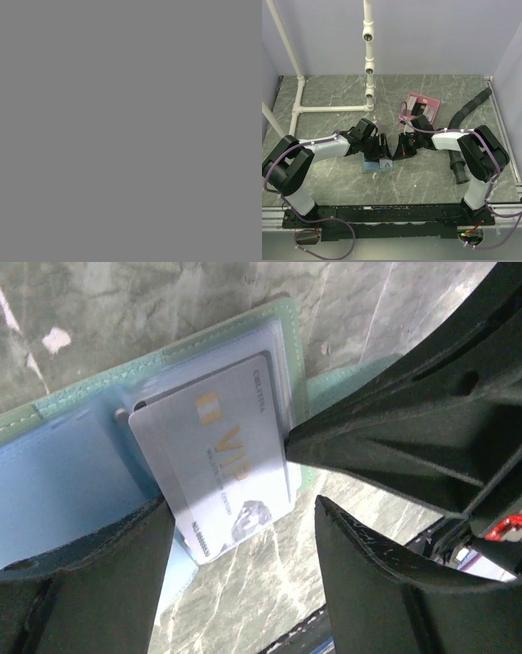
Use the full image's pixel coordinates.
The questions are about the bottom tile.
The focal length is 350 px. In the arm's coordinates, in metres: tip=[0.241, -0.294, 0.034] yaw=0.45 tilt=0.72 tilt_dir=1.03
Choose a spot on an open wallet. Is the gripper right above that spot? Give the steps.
Open wallet: at (11, 484)
Spot straight below the gripper: (234, 493)
Error right in the image ≈ -0.076 m
Error up in the image ≈ 0.024 m
Image right, in the arm's axes = (cos(yaw), sin(yaw)) = (cos(0.45), sin(0.45)) = (0.900, 0.435)
Image up, in the arm's axes = (-sin(yaw), cos(yaw)) = (-0.435, 0.900)
Move = error right * image right + error up * image up = -0.076 * (0.900, 0.435) + 0.024 * (-0.435, 0.900) = (-0.079, -0.011) m
New position = tip + move = (0.241, -0.294) + (-0.079, -0.011) = (0.162, -0.305) m
Length of the move = sqrt((-0.079)^2 + (-0.011)^2) = 0.080 m
Lined up (within 0.02 m)? 0.080 >= 0.02, so no
